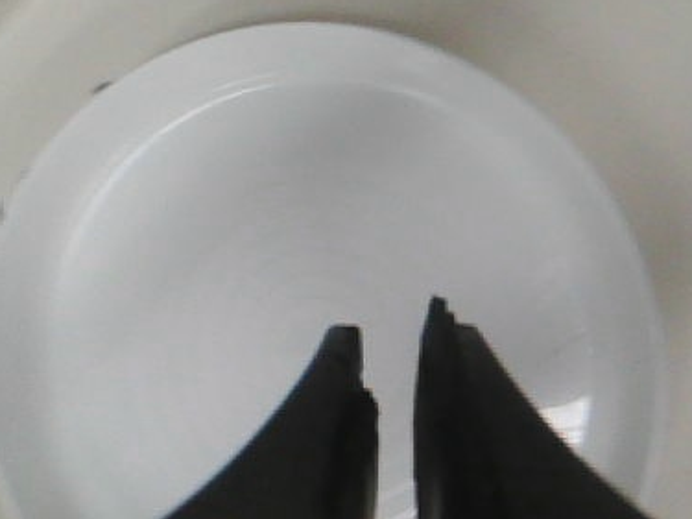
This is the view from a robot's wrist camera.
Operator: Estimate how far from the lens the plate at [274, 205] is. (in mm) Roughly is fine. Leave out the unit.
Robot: 262
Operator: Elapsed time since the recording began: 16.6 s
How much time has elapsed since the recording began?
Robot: 16.6 seconds have elapsed since the recording began.
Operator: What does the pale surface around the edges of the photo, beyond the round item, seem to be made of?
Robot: It is too blurry to be sure, but it looks like a smooth, hard material.
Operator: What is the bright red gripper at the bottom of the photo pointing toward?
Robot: The gripper isn't red; it's dark, nearly black.
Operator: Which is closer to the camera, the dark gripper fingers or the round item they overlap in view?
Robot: The dark gripper fingers are in front of the round item.
